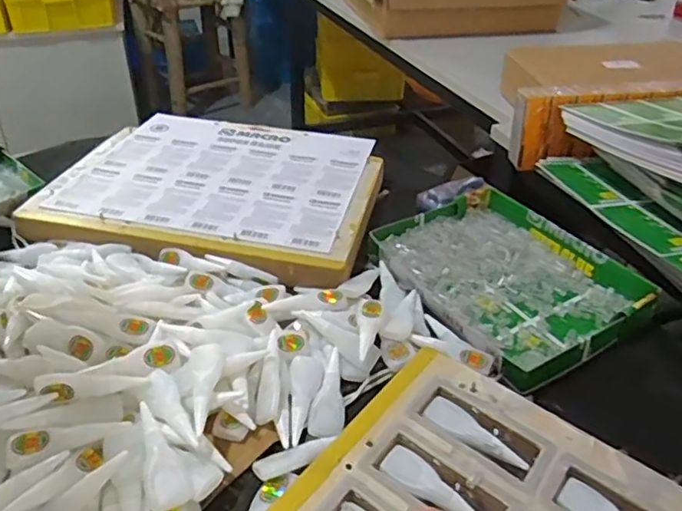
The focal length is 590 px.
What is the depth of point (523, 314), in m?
0.668
